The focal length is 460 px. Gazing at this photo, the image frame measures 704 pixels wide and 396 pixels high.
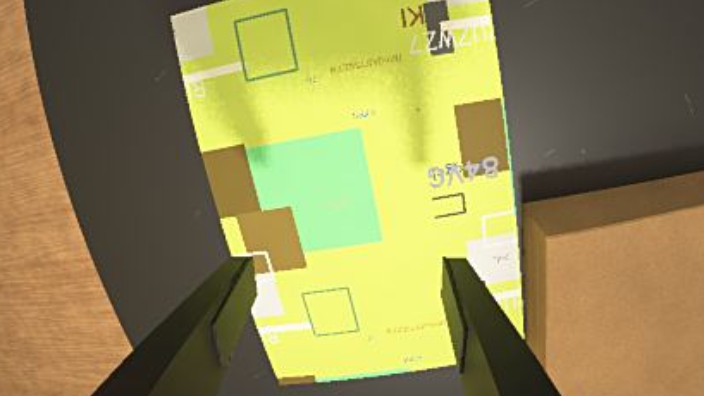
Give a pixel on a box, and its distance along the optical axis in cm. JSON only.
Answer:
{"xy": [649, 295], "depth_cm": 17.0}

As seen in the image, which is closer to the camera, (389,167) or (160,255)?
(389,167)

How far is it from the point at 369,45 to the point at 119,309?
0.197m

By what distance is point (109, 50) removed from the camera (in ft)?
0.623

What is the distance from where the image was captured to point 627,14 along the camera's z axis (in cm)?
16.6

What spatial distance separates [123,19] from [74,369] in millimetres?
1712

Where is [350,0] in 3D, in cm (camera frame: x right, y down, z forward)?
(-0.2, -7.3, 16.3)

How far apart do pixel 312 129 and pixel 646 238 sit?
0.467ft

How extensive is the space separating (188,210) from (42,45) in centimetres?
11.6

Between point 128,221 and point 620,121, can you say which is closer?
point 620,121

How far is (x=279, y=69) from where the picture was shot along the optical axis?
0.570 ft

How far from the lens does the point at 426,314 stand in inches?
8.10

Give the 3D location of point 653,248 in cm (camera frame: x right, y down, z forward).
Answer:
(12.3, 2.3, 16.2)

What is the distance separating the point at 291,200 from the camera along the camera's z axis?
0.629 feet

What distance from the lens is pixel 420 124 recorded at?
6.96 inches

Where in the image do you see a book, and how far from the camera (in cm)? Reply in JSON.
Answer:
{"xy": [357, 159], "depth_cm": 18.3}

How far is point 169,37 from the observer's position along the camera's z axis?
0.610 feet

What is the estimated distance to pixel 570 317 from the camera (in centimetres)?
17.5
